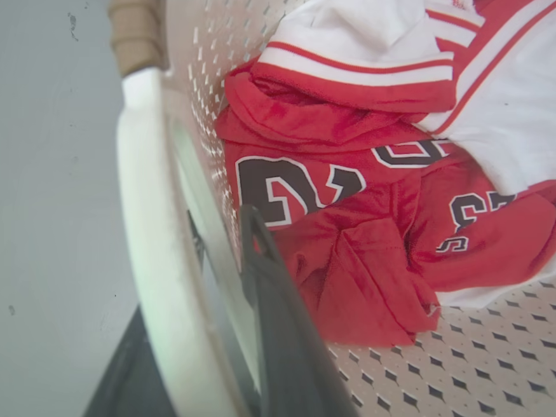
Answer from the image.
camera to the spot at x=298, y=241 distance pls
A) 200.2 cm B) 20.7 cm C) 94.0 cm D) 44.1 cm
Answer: B
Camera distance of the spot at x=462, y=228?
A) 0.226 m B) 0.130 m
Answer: A
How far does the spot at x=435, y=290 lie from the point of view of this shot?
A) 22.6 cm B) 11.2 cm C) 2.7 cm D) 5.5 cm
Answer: A
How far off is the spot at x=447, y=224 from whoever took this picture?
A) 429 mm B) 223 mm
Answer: B
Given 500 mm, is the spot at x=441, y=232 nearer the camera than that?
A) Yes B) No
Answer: A
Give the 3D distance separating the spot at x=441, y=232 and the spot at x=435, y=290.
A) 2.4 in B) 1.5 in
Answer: B
